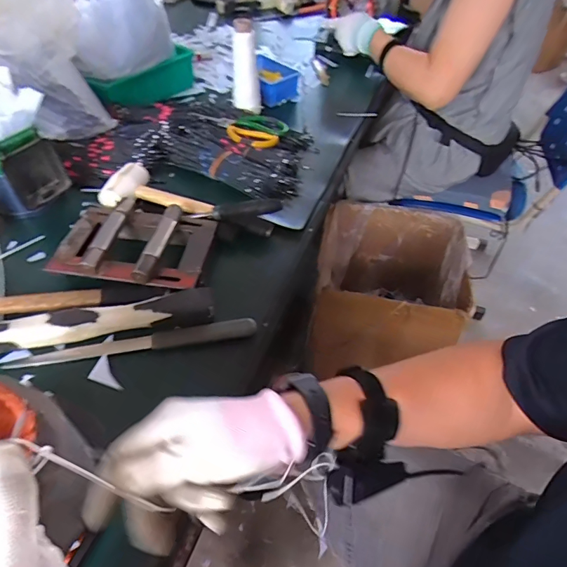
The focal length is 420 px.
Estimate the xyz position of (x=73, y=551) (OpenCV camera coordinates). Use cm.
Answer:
(-16.6, 21.2, 33.0)

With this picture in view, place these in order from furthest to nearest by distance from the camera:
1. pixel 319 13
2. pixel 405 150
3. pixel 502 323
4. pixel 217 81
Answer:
1. pixel 502 323
2. pixel 319 13
3. pixel 405 150
4. pixel 217 81

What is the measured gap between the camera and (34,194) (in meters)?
0.63

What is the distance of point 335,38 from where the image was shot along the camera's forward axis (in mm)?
1114

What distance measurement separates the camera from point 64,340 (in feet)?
1.60

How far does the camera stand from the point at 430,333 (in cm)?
103.5

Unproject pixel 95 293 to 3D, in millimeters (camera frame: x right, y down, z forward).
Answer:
(-231, 12, 514)

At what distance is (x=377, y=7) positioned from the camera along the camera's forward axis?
1.07 meters

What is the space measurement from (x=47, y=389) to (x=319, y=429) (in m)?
0.31

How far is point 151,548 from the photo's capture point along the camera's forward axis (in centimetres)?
29.0

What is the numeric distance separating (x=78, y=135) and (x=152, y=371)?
0.50 metres

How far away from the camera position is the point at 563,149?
1309 millimetres

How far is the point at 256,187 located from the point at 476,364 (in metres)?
0.43

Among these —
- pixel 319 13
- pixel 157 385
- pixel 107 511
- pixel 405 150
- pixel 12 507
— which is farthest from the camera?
pixel 319 13

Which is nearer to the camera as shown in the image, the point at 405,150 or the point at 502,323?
the point at 405,150

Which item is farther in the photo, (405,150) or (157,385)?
(405,150)

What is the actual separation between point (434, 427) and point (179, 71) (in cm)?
91.8

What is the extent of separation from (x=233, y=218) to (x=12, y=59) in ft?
1.36

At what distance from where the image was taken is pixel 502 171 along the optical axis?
4.153ft

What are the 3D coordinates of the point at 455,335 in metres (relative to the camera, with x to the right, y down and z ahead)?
(0.423, 0.129, 1.033)

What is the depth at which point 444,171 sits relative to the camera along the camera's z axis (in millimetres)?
1196

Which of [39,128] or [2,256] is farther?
[39,128]

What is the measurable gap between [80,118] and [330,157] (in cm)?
44.8
